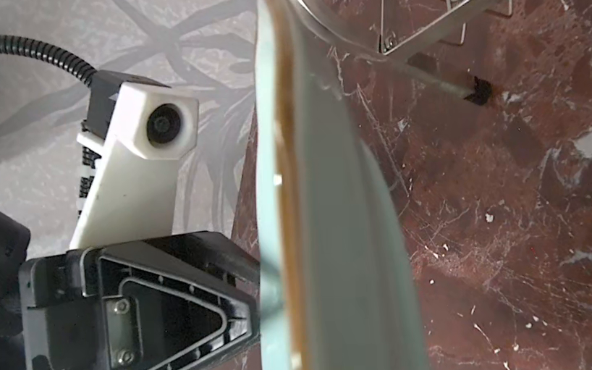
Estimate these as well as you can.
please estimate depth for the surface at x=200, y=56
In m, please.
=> ~0.779 m
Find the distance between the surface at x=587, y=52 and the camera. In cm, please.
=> ~24.0 cm
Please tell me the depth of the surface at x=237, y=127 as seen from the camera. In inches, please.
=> ~31.9 in
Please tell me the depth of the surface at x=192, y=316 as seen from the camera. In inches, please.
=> ~9.7 in
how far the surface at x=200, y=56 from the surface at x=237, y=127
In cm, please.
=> ~11.2 cm
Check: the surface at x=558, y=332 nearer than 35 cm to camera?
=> yep
